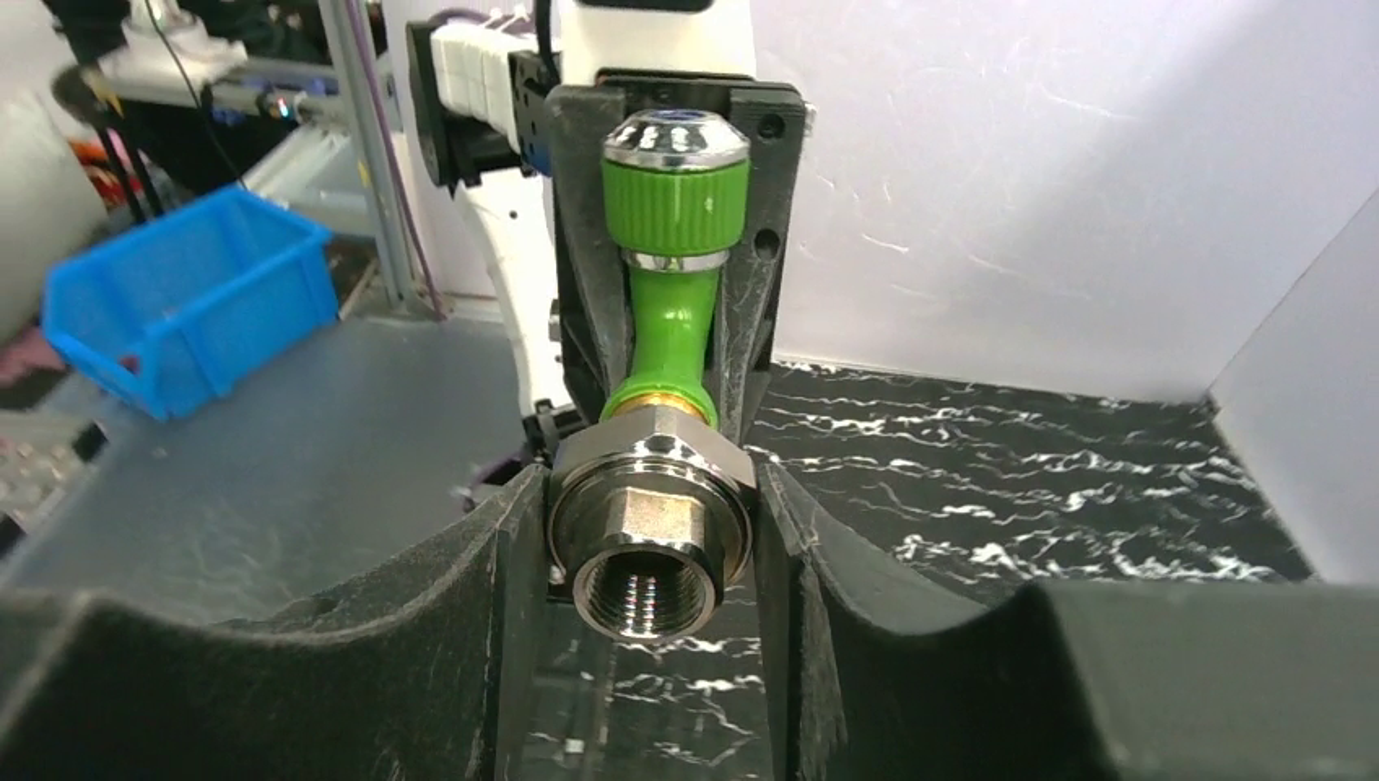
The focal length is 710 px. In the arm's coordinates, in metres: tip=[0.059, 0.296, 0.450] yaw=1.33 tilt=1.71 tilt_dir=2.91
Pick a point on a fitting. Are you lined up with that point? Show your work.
Fitting: at (652, 480)
Spot straight below the gripper: (653, 481)
Gap right in the picture ≈ -0.001 m
Gap up in the picture ≈ -0.017 m
Picture right, in the arm's axes = (cos(yaw), sin(yaw)) = (cos(1.33), sin(1.33)) = (0.238, 0.971)
Picture up, in the arm's axes = (-sin(yaw), cos(yaw)) = (-0.971, 0.238)
Move = gap right × picture right + gap up × picture up = -0.001 × (0.238, 0.971) + (-0.017) × (-0.971, 0.238) = (0.016, -0.005) m
Target = tip + move = (0.059, 0.296) + (0.016, -0.005) = (0.075, 0.291) m
Distance to move = √(0.016² + (-0.005)²) = 0.017 m
Lined up (within 0.02 m)? 0.017 < 0.02, so yes
